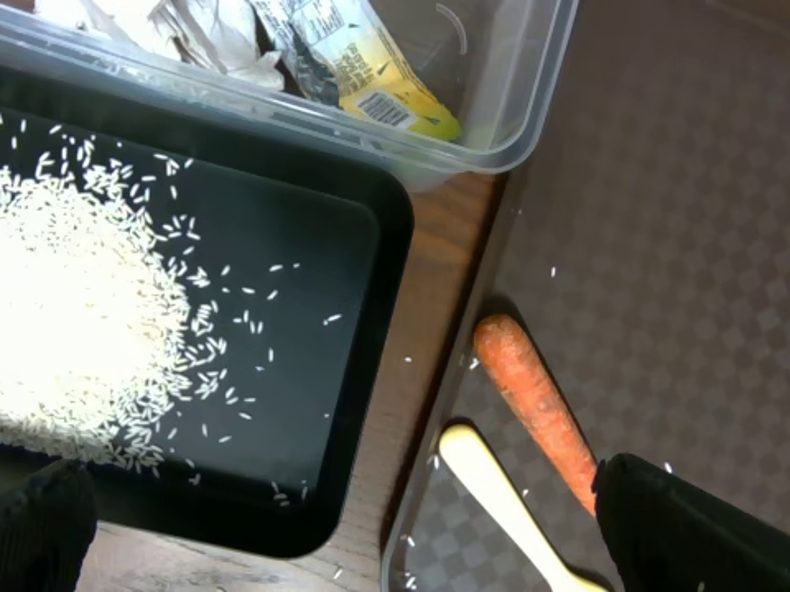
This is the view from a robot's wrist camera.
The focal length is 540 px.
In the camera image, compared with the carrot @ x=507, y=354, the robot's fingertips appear lower.
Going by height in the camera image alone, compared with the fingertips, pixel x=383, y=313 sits higher.
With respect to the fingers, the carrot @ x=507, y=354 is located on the right.
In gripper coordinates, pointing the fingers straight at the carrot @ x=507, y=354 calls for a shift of 0.08 m right and 0.07 m down.
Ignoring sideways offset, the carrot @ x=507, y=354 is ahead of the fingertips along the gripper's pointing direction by 0.16 m.
